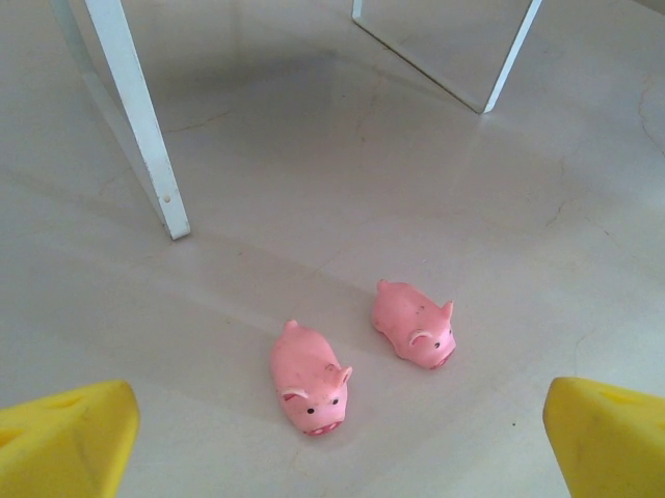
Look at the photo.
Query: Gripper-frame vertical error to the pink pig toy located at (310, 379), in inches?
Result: down by 2.1 inches
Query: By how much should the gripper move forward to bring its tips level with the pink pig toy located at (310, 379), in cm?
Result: around 6.4 centimeters
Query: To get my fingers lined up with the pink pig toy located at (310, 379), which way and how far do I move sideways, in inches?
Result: left by 0.5 inches
